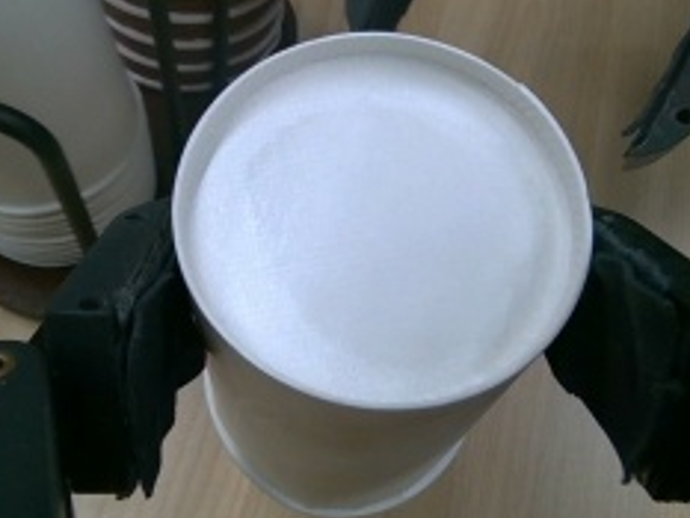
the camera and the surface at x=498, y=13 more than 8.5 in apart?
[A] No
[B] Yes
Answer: B
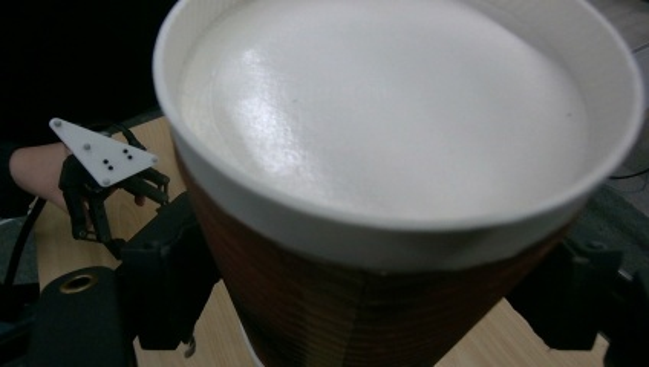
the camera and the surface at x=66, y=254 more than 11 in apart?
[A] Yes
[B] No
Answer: A
